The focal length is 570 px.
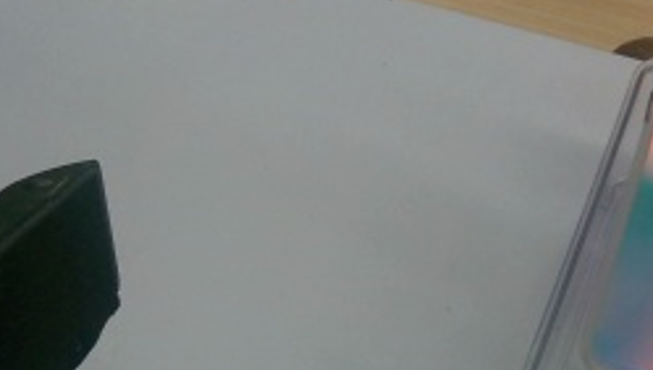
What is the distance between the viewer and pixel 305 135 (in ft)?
1.001

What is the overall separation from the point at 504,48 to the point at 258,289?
18.3 cm

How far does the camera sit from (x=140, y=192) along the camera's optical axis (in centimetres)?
30.9

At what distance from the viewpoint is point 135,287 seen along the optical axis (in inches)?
10.87

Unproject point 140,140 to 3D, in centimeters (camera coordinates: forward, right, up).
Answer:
(33.1, -10.6, 2.5)

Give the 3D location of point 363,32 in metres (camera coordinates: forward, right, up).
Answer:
(0.340, 0.022, 0.090)

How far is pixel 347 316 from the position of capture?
244 mm

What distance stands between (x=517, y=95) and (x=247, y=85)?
152 millimetres

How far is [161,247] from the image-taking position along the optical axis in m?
0.286

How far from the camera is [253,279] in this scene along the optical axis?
264mm

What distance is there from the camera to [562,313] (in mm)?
222

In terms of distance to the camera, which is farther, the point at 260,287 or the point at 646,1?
the point at 646,1

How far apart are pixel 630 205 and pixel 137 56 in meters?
0.304

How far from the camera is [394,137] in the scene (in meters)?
0.291

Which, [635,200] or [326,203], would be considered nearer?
[635,200]

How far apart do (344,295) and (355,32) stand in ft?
0.548

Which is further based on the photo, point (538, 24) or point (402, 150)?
point (538, 24)

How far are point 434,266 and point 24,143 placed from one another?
25.9 cm

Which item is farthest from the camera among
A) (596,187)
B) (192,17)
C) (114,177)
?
(192,17)

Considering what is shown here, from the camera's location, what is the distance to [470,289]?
0.237 meters

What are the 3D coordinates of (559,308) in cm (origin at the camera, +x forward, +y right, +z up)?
(22.4, 9.3, -4.9)

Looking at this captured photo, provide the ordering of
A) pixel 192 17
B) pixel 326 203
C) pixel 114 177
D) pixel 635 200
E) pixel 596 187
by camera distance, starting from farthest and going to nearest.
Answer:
pixel 192 17 > pixel 114 177 > pixel 326 203 > pixel 596 187 > pixel 635 200

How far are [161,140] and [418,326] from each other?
0.182 metres
